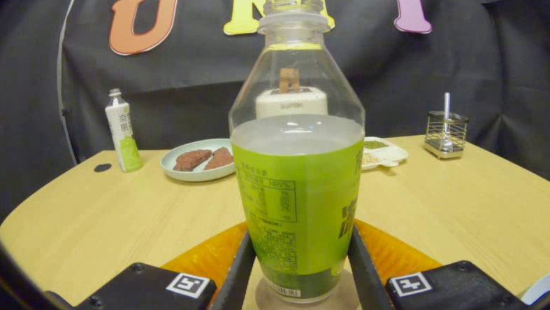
Where along the depth axis is the point at 165,275, counting from the camera?
=> roughly 7cm
The tray located at 385,153 is how far from the camera?
=> roughly 41cm
how far between the point at 323,275 and the point at 219,290
=> roughly 7cm
In three-dimensional space, how far apart are the tray located at 385,153 and the point at 238,198?
=> roughly 29cm
Depth of the point at 122,89 from the viewer?
=> roughly 58cm
Camera distance of the point at 255,14?
=> roughly 54cm
How distant is the point at 360,93 from the point at 165,275?
=> roughly 65cm
Compare the point at 360,93 with the point at 219,290: which one is closer to the camera?
=> the point at 219,290
